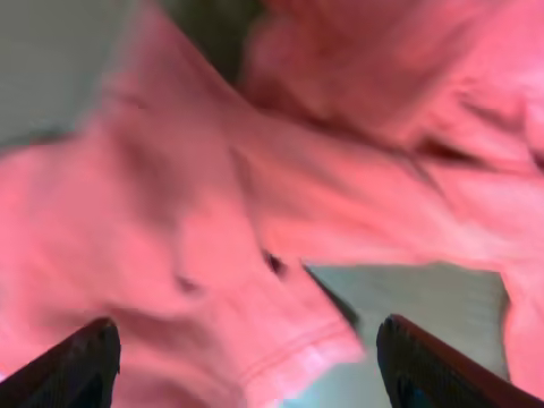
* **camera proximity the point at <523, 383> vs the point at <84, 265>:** The point at <84, 265>.
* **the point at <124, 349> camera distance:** 208 millimetres.
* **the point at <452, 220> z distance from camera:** 211 millimetres.
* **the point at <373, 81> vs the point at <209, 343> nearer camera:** The point at <373, 81>.
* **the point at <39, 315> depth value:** 196 millimetres.
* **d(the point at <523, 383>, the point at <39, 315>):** 304 millimetres.
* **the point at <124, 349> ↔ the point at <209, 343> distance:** 49 millimetres.
